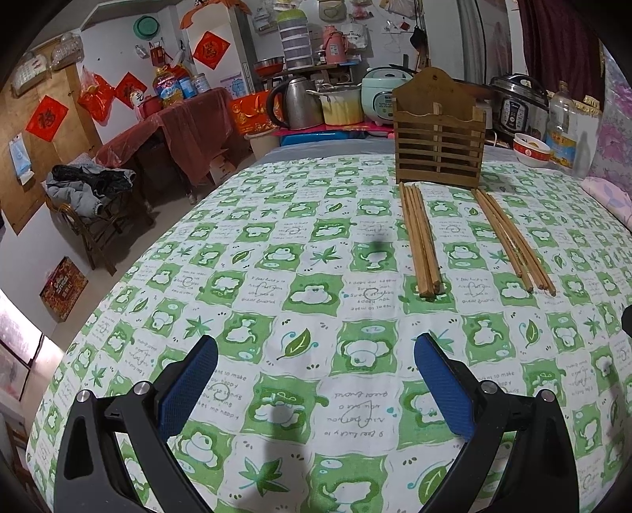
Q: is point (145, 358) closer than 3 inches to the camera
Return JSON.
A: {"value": false}
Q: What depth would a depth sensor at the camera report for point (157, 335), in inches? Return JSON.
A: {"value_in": 7.1}
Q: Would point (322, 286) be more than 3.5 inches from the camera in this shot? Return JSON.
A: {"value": true}
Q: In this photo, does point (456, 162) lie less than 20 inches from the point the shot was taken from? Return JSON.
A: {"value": true}
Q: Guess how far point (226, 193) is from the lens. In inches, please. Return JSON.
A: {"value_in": 16.7}
